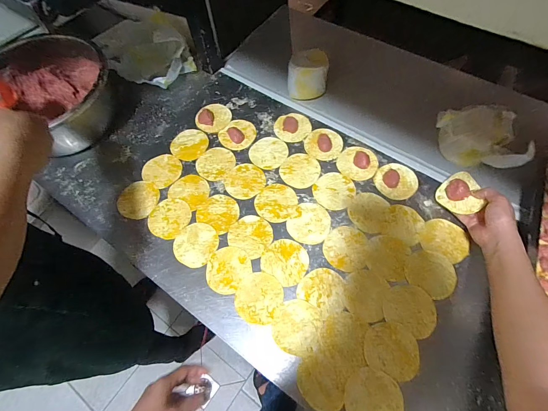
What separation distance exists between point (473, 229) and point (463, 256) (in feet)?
0.19

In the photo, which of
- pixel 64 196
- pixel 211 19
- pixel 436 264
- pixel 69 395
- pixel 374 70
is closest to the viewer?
pixel 436 264

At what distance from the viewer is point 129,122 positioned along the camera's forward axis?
2.169 feet

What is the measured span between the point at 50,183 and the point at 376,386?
27.92 inches

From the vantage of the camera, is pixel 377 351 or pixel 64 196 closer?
pixel 377 351

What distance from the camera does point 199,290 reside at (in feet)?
1.63

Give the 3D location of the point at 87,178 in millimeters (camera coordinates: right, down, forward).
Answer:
(-395, -57, 605)

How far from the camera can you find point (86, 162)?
622 millimetres

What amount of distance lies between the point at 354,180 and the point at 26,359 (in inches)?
27.03

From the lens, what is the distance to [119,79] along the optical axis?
0.68m

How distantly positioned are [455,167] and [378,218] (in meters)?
0.20

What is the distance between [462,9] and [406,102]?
1.514ft

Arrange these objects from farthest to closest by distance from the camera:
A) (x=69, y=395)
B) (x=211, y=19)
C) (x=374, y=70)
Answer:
1. (x=69, y=395)
2. (x=374, y=70)
3. (x=211, y=19)

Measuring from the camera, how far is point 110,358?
75.4 cm

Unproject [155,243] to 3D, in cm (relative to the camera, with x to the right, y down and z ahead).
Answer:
(-22.5, 7.2, 53.7)

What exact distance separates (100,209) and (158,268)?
17.9 cm

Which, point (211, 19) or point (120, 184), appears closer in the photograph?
point (120, 184)

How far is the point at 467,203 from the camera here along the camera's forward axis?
1.661 ft

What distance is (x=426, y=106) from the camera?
81.1cm

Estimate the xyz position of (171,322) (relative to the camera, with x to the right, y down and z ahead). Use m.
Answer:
(-0.440, 0.503, 1.221)

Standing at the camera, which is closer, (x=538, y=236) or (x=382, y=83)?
(x=538, y=236)

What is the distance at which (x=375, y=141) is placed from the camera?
2.088 feet

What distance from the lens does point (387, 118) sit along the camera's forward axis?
86.7 centimetres
